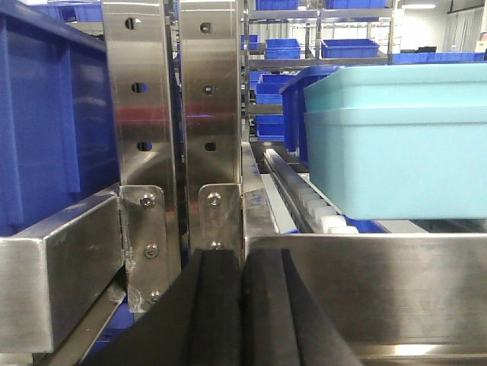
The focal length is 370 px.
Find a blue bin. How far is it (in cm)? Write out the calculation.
Location: (399, 137)
Endpoints: (395, 66), (397, 218)
Size in the image = √((397 - 395)² + (218 - 66)²) = 152 px
Physical size ≈ 13.4 cm
Distance from the camera = focal length × physical size / size in the image = 370 × 13.4 / 152 = 32.6 cm
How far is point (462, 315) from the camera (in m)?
0.240
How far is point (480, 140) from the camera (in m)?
0.322
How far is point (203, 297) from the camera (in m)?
0.088
